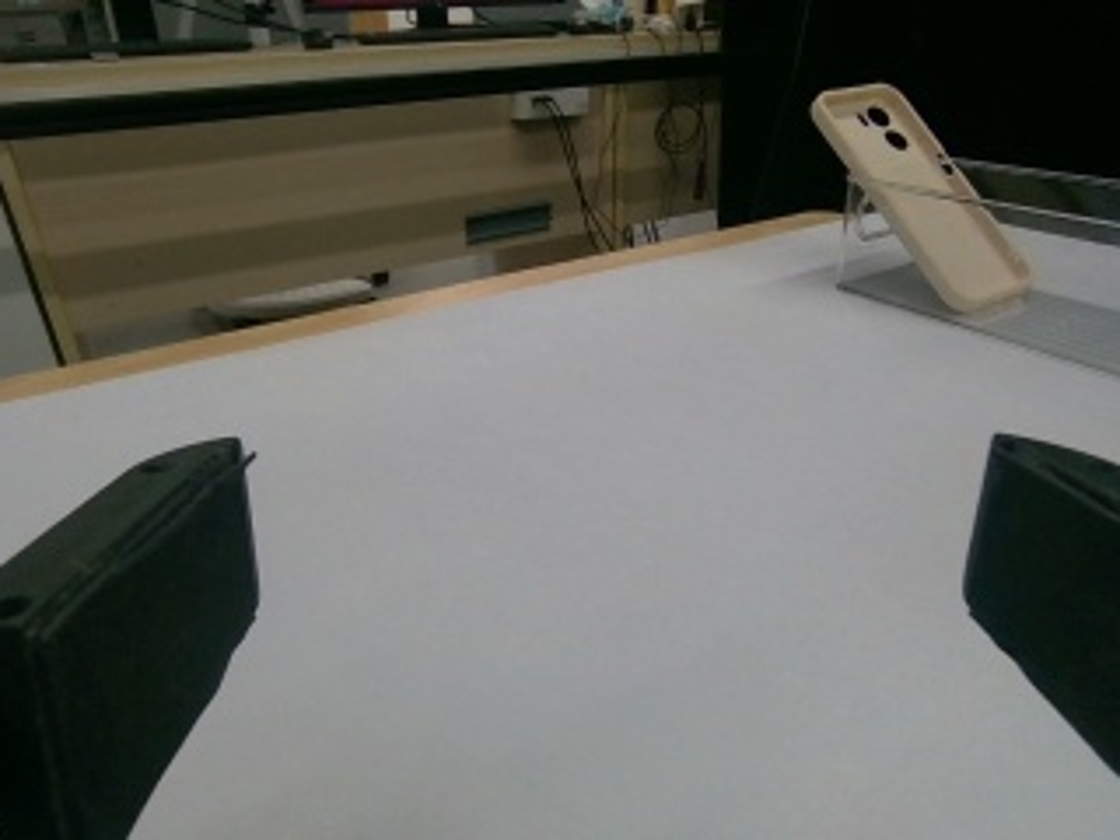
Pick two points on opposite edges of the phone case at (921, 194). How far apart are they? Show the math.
Physical size ≈ 17.2 cm
Edges: (843, 87), (1000, 302)
Size in pixels = sqrt((1000 - 843)^2 + (302 - 87)^2) = 266 px
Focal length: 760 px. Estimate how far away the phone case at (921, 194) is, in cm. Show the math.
Depth = focal length * physical size / size in pixels = 760 * 17.2 / 266 = 49.1 cm
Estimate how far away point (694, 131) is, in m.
1.781
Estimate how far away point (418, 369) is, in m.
0.415
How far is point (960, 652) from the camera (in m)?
0.219
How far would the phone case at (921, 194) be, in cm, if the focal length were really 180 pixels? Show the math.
Depth = focal length * physical size / size in pixels = 180 * 17.2 / 266 = 11.6 cm
